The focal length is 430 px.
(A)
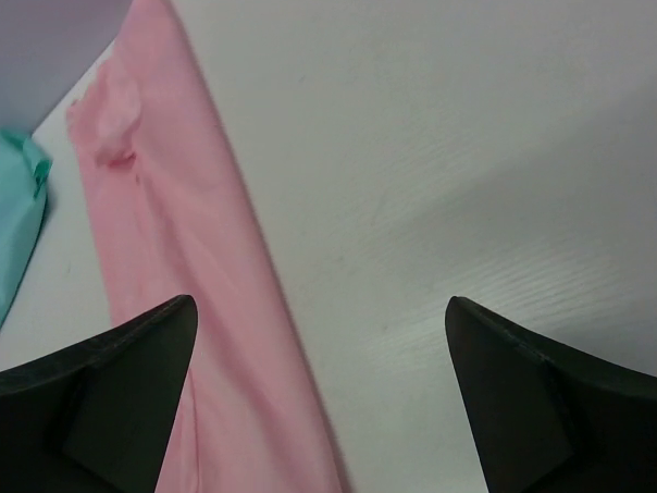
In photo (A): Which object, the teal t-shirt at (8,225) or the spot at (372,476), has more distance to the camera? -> teal t-shirt at (8,225)
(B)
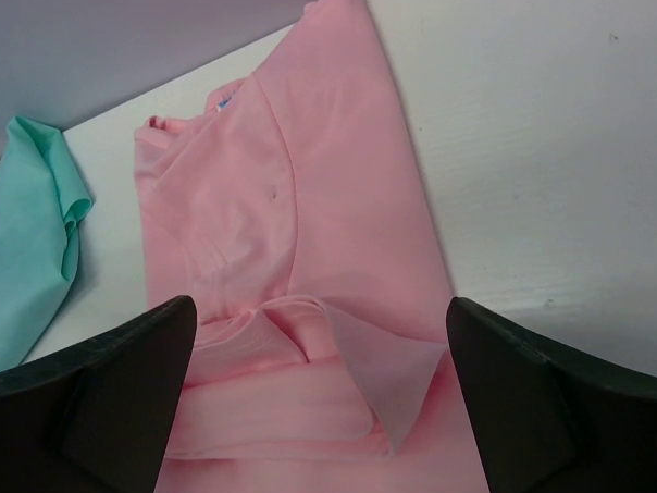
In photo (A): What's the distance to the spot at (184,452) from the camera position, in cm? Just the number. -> 34.8
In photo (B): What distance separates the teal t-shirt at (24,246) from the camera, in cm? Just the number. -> 39.1
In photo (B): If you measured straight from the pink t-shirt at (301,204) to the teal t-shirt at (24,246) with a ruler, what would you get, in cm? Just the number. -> 29.2
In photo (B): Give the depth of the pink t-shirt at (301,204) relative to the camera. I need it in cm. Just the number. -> 27.6
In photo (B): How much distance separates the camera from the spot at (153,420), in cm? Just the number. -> 11.3
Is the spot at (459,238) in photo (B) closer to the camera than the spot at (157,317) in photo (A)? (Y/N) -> N
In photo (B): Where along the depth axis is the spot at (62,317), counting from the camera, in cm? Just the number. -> 39.4
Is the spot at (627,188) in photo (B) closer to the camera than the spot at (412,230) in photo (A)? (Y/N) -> Y
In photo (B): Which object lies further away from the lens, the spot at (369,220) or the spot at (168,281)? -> spot at (168,281)
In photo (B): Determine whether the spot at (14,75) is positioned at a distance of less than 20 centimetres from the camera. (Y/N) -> N
